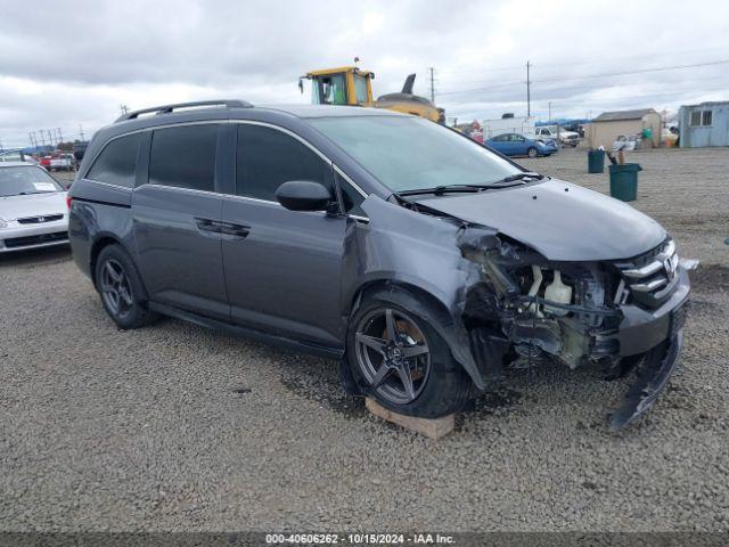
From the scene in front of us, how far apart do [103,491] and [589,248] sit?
271 cm

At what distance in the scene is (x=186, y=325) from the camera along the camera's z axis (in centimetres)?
542

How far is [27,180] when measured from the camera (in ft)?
32.8

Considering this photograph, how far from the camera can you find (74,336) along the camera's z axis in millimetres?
5324

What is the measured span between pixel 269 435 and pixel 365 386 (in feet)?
2.02

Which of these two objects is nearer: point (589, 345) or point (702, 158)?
point (589, 345)

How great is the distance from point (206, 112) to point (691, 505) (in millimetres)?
3898

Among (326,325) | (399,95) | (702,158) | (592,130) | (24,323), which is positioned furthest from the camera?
(592,130)

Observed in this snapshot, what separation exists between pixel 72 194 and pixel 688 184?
1454 centimetres

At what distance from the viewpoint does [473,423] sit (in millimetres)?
3430

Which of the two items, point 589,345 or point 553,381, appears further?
point 553,381

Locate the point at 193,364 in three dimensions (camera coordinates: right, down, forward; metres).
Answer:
(-1.29, 0.68, 4.52)

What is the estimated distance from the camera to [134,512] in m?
2.82

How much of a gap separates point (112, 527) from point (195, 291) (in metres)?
2.01

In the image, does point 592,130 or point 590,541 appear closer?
point 590,541

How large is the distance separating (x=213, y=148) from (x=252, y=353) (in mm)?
1570

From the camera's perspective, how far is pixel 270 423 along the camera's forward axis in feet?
11.7

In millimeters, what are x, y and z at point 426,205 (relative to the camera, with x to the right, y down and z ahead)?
(343, -375, 3314)

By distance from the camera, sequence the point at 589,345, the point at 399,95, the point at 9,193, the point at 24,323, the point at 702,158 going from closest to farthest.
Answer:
the point at 589,345, the point at 24,323, the point at 9,193, the point at 399,95, the point at 702,158

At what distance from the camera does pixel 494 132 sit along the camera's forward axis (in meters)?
52.7

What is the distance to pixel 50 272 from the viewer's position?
8141 mm

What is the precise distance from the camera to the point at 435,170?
12.8 feet

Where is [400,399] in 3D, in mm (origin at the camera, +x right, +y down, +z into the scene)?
(202, 710, 3381)
